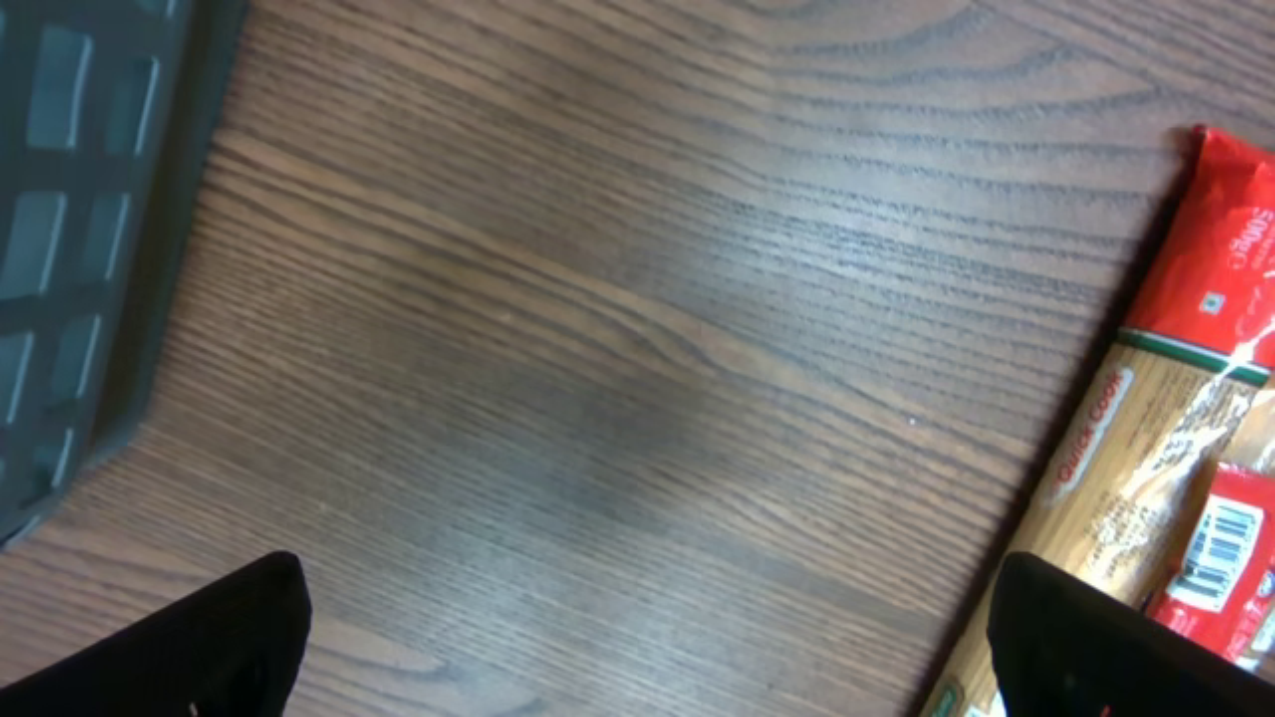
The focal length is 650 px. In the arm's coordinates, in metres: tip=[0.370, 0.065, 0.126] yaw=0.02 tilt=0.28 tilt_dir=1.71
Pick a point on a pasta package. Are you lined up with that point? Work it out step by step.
Pasta package: pixel (1184, 371)
Going straight down, the gripper lands at: (651, 390)
Error right in the image ≈ 0.161 m
Error up in the image ≈ 0.015 m
Image right, in the arm's axes = (cos(yaw), sin(yaw)) = (cos(0.02), sin(0.02)) = (1.000, 0.020)
Image up, in the arm's axes = (-sin(yaw), cos(yaw)) = (-0.020, 1.000)
Move = error right × image right + error up × image up = 0.161 × (1.000, 0.020) + 0.015 × (-0.020, 1.000) = (0.161, 0.018) m
Goal = tip + move = (0.370, 0.065) + (0.161, 0.018) = (0.531, 0.083) m
Length of the move = √(0.161² + 0.018²) = 0.162 m
Lined up (within 0.02 m)? 0.162 ≥ 0.02, so no
